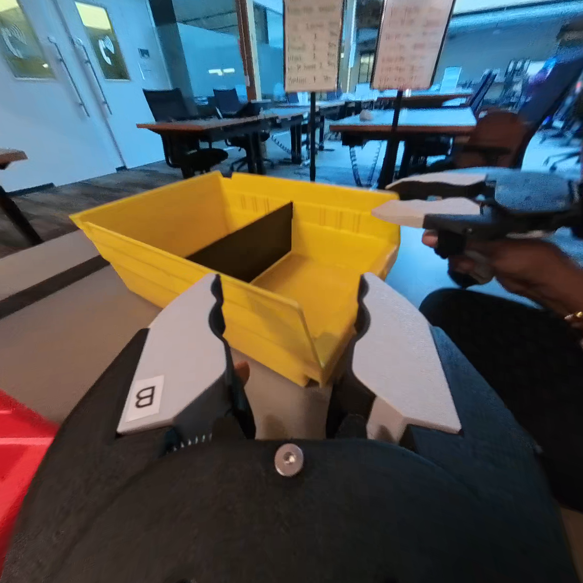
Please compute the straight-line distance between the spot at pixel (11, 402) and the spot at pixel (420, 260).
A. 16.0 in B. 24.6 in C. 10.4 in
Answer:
A. 16.0 in
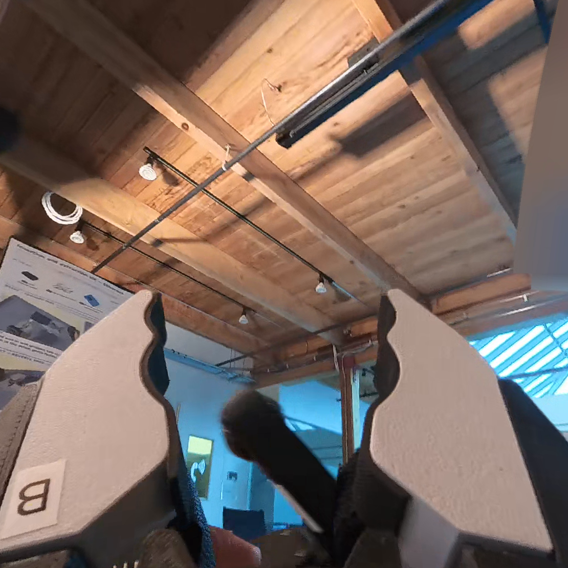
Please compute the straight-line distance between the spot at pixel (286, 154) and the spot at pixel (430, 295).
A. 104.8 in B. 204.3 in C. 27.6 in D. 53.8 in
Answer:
A. 104.8 in
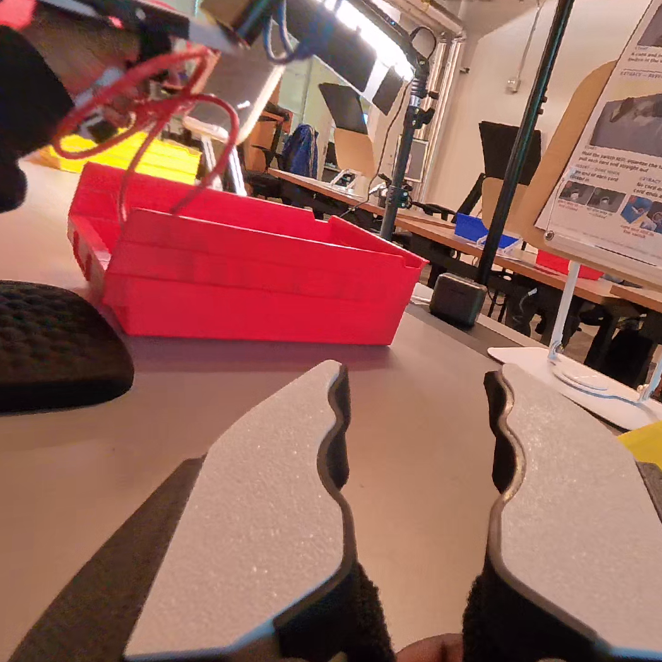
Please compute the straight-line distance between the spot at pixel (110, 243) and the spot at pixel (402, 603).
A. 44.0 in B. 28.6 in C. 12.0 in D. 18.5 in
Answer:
D. 18.5 in
